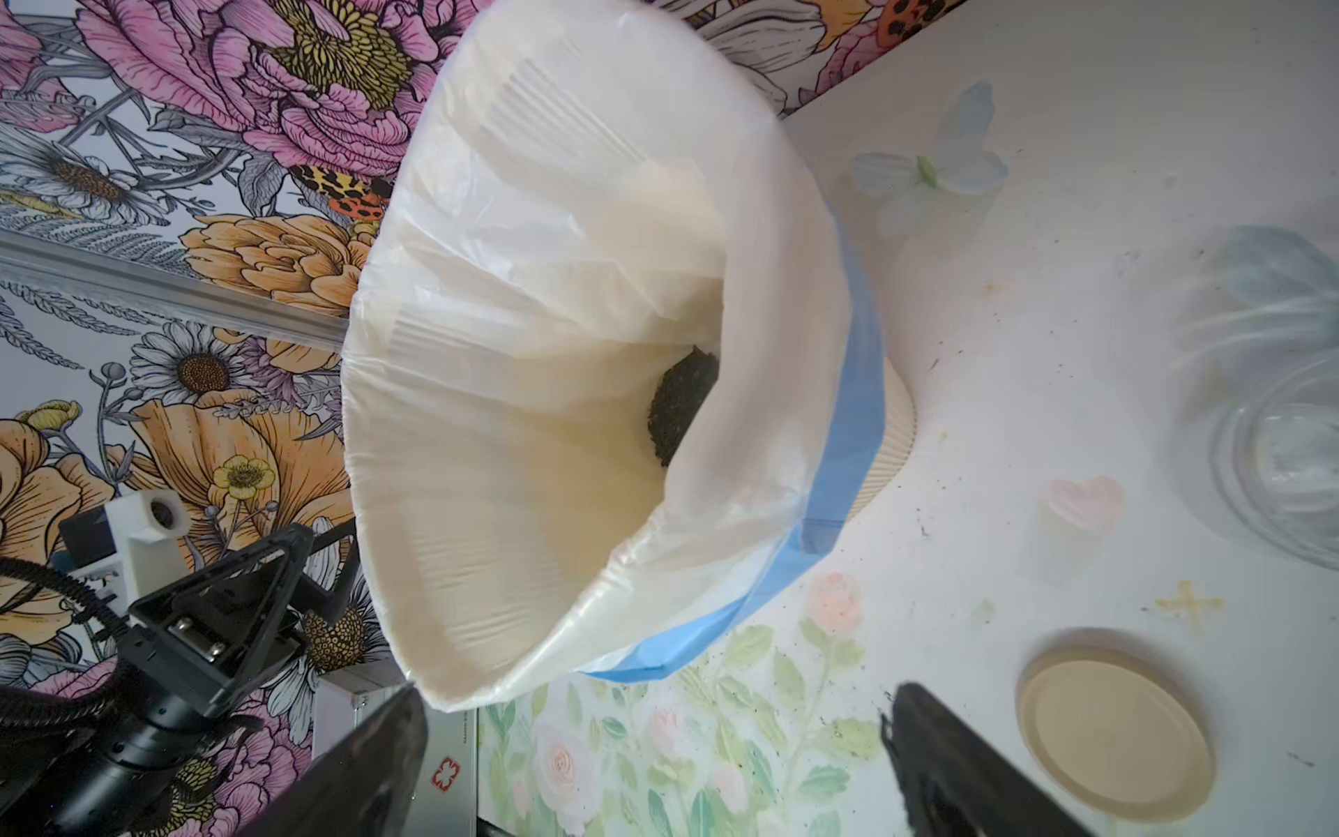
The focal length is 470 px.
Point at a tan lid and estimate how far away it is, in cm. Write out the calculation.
Pixel: (1113, 734)
Opposite edges: (1064, 787), (1168, 683)
Apparent size = √((1168 - 1064)² + (787 - 683)²) = 147 px
Actual size ≈ 8.2 cm
Depth = focal length · actual size / apparent size = 470 · 8.2 / 147 = 26.2 cm
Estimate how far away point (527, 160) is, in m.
0.27
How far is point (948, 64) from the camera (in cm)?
36.7
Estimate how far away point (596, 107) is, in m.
0.23
